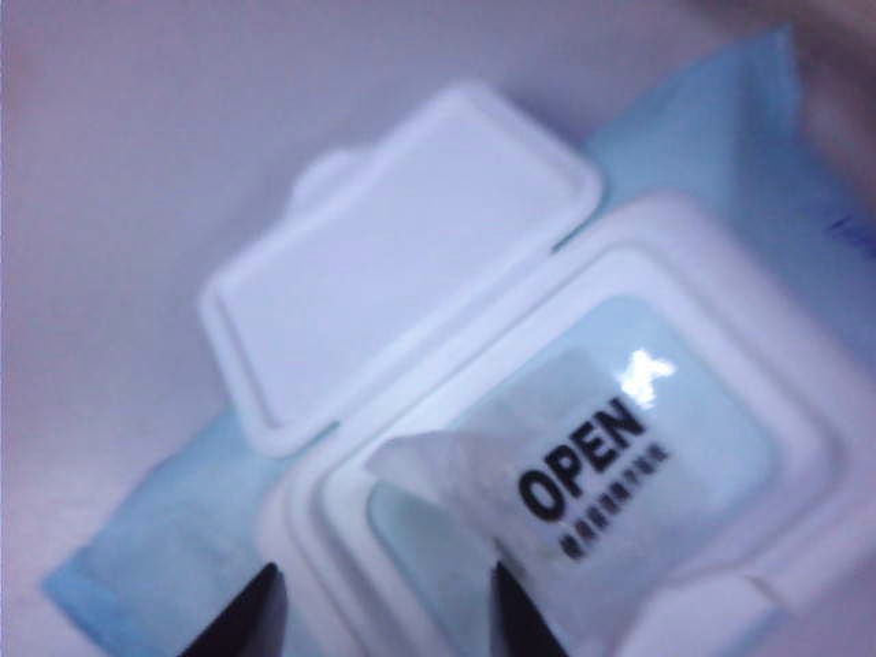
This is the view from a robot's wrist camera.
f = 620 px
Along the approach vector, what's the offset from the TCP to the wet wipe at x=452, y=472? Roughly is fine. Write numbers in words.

four centimetres

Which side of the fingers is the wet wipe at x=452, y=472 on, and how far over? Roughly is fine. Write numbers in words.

one centimetre right

